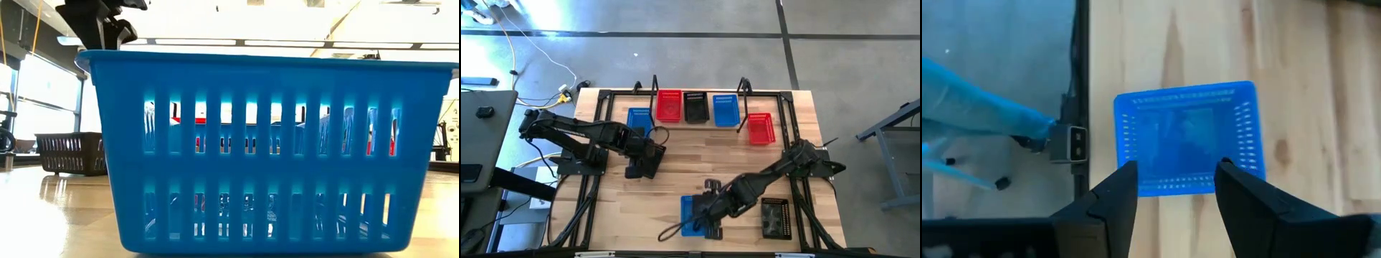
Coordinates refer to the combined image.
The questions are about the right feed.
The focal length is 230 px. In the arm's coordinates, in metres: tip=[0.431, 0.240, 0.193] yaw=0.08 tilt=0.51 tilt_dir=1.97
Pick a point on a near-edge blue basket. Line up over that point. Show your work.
Near-edge blue basket: pixel (1186, 137)
Where the gripper would land: (1189, 163)
Offset right in the image ≈ -0.004 m
Offset up in the image ≈ 0.031 m
Image right, in the arm's axes = (cos(yaw), sin(yaw)) = (cos(0.08), sin(0.08)) = (0.997, 0.080)
Image up, in the arm's axes = (-sin(yaw), cos(yaw)) = (-0.080, 0.997)
Move = offset right × image right + offset up × image up = -0.004 × (0.997, 0.080) + 0.031 × (-0.080, 0.997) = (-0.006, 0.031) m
Goal = tip + move = (0.431, 0.240) + (-0.006, 0.031) = (0.425, 0.271) m
Length of the move = √((-0.006)² + 0.031²) = 0.032 m
Lined up to begin with (within 0.02 m)? 0.032 ≥ 0.02, so no
